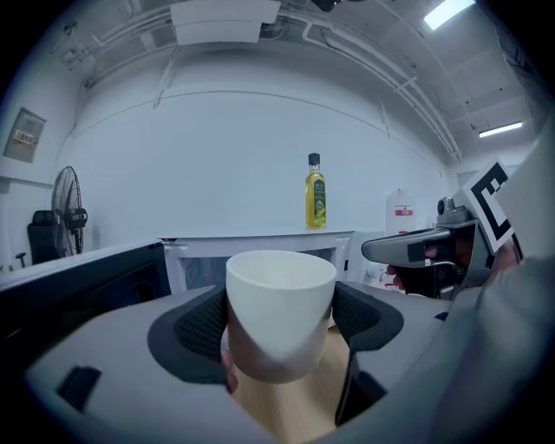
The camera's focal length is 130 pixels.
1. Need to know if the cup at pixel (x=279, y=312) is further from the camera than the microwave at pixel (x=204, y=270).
No
